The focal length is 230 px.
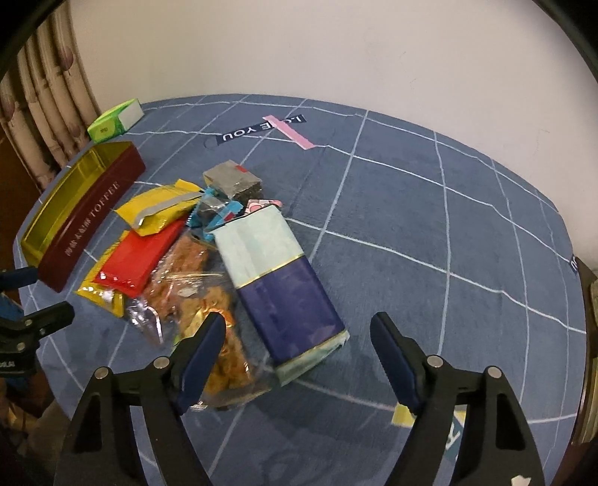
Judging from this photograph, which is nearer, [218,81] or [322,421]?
[322,421]

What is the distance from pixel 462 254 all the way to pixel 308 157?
205 millimetres

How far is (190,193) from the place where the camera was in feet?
0.739

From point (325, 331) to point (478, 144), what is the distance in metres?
0.418

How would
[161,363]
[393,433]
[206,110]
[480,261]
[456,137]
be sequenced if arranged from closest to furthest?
[161,363] → [393,433] → [480,261] → [456,137] → [206,110]

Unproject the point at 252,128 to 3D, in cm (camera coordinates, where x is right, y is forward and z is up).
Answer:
(-6.9, 30.9, 19.1)

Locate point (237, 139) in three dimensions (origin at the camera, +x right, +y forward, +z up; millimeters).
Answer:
(-87, 293, 164)

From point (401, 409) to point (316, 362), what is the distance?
0.245ft

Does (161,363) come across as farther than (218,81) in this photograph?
No

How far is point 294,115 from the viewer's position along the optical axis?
12.86 inches

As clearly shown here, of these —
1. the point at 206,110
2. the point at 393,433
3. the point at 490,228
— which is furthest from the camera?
the point at 206,110

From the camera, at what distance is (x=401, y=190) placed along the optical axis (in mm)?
232

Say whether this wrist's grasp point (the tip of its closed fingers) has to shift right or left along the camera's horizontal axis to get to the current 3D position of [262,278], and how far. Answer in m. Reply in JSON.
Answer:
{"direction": "left", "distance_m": 0.025}

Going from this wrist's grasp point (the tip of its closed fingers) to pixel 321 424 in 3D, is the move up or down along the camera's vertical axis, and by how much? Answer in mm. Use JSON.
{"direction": "down", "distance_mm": 78}

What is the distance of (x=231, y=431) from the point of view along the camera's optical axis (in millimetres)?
120

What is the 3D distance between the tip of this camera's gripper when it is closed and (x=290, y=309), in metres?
0.019

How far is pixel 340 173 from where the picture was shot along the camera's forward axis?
0.246 meters

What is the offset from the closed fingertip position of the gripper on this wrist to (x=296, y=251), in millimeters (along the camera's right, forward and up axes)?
(-2, 30, 38)

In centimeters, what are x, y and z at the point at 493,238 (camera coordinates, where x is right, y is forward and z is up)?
(22.9, 19.7, 1.8)

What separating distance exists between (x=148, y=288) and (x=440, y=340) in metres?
0.239

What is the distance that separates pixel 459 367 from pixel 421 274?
0.089 meters

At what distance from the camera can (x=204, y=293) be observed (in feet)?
0.499

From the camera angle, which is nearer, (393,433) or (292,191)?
(393,433)

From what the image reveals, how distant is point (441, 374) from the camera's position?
0.201 ft

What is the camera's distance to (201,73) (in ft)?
1.245

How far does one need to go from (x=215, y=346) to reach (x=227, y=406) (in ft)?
0.222

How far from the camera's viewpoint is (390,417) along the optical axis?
0.123 metres
